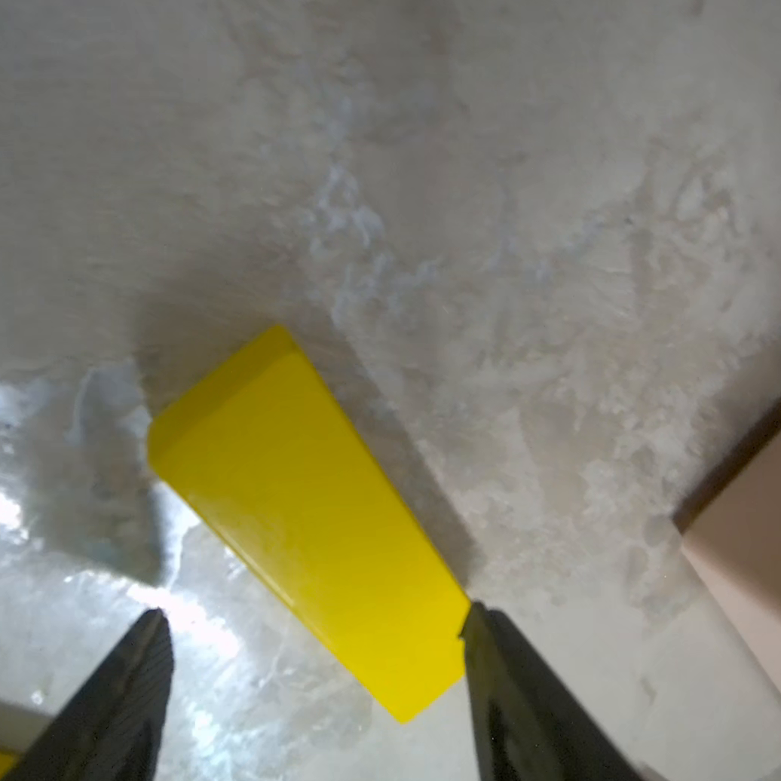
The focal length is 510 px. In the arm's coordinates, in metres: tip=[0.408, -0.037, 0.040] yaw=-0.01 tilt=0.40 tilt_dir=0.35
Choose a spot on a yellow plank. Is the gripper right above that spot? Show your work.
Yellow plank: at (258, 451)
Going straight down, the gripper lands at: (329, 623)
Offset right in the image ≈ -0.011 m
Offset up in the image ≈ 0.037 m
Image right, in the arm's axes = (cos(yaw), sin(yaw)) = (cos(-0.01), sin(-0.01)) = (1.000, -0.010)
Image up, in the arm's axes = (-sin(yaw), cos(yaw)) = (0.010, 1.000)
Move = offset right × image right + offset up × image up = -0.011 × (1.000, -0.010) + 0.037 × (0.010, 1.000) = (-0.011, 0.037) m
Goal = tip + move = (0.408, -0.037) + (-0.011, 0.037) = (0.397, 0.000) m
Length of the move = √((-0.011)² + 0.037²) = 0.039 m
Lined up (within 0.02 m)? 0.039 ≥ 0.02, so no
